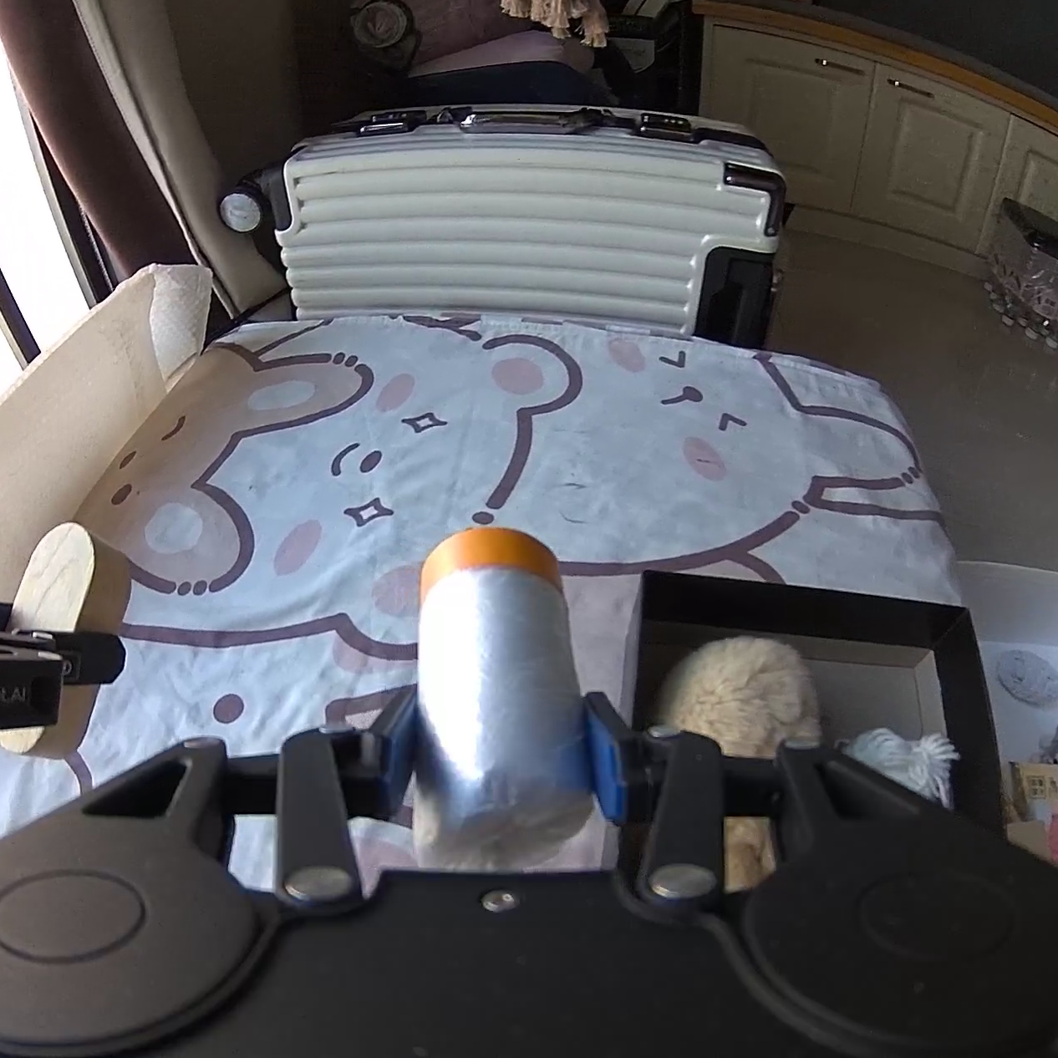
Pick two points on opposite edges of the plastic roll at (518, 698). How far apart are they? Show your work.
Actual size ≈ 3.3 cm
Opposite edges: (418, 697), (582, 700)
Size in pixels = √((582 - 418)² + (700 - 697)²) = 164 px
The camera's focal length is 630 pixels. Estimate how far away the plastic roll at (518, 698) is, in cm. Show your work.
Depth = focal length × actual size / size in pixels = 630 × 3.3 / 164 = 12.7 cm
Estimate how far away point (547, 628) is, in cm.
13.2
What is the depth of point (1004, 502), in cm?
65.4
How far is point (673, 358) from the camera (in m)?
0.523
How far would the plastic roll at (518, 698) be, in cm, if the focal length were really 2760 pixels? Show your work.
Depth = focal length × actual size / size in pixels = 2760 × 3.3 / 164 = 55.5 cm
